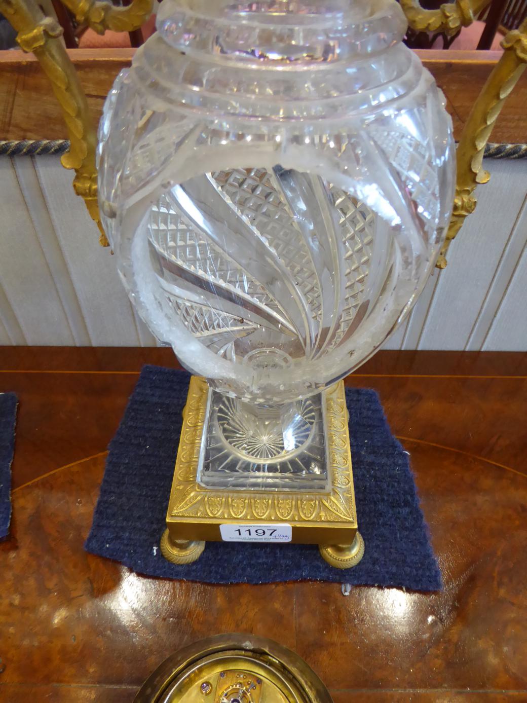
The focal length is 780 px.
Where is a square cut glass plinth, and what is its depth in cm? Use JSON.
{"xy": [265, 446], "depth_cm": 56.3}
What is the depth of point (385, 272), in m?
0.450
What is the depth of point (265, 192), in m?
0.488
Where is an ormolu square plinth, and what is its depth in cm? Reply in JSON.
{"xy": [264, 504], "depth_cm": 54.4}
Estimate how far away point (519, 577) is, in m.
0.563
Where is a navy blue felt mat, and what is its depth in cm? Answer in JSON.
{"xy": [257, 563], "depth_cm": 56.8}
